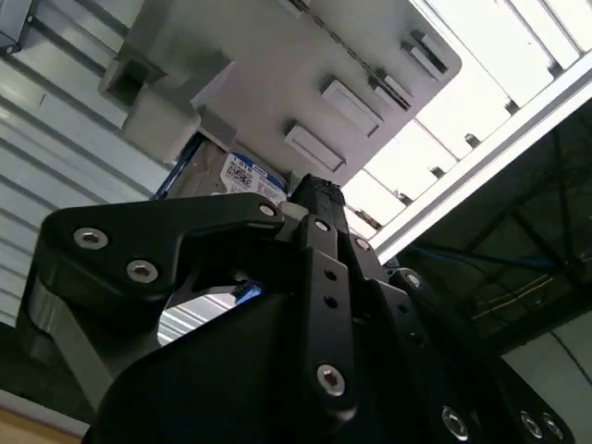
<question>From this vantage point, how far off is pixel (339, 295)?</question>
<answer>86 mm</answer>
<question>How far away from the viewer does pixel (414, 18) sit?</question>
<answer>270 mm</answer>
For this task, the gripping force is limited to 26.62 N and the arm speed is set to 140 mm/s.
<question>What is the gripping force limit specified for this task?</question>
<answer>26.62 N</answer>
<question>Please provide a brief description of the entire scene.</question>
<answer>A black mechanical gripper with visible metal screws occupies the foreground. Beyond it are a grey moulded panel, a small labelled item and a ribbed metallic surface. Bright light enters at the upper right, next to a dark area containing cables.</answer>
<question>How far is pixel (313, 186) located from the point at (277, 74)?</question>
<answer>169 mm</answer>
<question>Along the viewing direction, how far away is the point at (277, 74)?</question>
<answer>292 mm</answer>
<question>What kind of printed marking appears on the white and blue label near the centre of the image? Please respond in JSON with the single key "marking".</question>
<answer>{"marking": "square two-dimensional barcode"}</answer>
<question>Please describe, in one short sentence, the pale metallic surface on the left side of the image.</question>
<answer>It is a ribbed, silvery-grey surface with parallel grooves.</answer>
